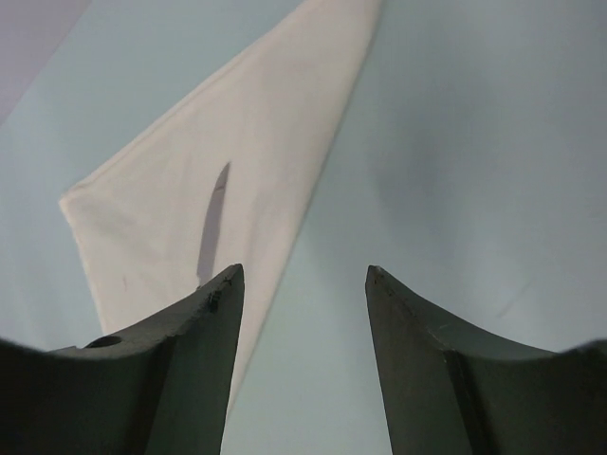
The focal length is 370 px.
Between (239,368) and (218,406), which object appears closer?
(218,406)

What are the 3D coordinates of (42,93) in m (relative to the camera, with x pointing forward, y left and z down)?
(0.476, 0.345, -0.178)

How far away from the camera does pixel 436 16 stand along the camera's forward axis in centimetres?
21.6

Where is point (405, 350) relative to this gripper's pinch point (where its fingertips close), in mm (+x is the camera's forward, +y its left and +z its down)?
(-58, -25, 13)

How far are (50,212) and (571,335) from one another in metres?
0.592

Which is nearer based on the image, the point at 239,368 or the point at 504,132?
the point at 504,132

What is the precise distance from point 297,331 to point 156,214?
0.631 feet

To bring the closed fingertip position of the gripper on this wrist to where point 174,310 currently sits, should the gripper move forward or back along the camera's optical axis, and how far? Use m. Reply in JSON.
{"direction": "back", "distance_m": 0.053}

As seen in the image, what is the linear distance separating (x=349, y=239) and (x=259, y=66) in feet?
0.494

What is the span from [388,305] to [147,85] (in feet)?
1.152

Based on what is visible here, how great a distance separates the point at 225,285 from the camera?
11.7cm

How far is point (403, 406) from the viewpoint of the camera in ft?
0.309

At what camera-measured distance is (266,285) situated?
0.311 meters

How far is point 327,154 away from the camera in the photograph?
0.873 feet

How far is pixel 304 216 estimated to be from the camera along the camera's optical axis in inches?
11.14

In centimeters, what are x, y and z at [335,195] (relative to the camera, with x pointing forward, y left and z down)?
(26.7, -2.0, -2.5)

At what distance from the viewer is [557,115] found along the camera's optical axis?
0.191 meters

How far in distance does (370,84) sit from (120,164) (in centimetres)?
29.3

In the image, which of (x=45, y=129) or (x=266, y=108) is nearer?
(x=266, y=108)

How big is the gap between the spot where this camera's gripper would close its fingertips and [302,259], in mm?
140

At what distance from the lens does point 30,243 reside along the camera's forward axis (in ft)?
1.820

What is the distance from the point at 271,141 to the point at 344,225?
8.8 centimetres

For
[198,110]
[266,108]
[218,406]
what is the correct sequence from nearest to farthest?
[218,406] → [266,108] → [198,110]

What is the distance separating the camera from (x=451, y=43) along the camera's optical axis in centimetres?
21.4

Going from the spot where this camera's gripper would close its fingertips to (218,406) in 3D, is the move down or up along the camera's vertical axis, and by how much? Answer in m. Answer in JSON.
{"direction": "down", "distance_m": 0.035}

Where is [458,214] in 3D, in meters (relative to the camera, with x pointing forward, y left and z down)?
(0.224, -0.091, -0.009)

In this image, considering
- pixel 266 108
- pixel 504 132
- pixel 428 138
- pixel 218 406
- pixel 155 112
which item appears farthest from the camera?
pixel 155 112
